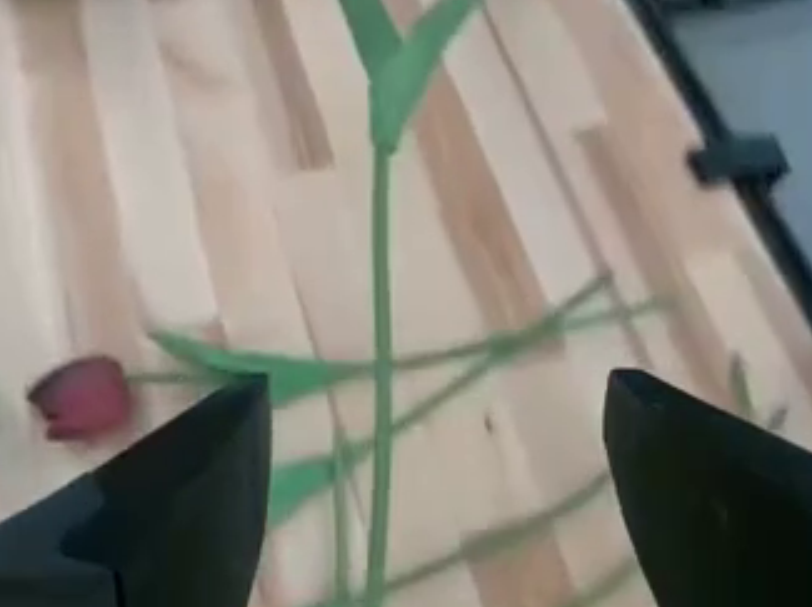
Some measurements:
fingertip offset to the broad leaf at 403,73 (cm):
left 0.0 / up 2.3 / forward 18.9
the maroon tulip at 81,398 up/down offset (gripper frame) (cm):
down 13.7
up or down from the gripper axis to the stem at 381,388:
down
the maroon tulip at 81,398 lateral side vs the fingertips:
left
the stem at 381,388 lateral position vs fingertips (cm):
left 0.7
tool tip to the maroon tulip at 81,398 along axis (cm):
24.7
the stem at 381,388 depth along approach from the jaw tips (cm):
28.5
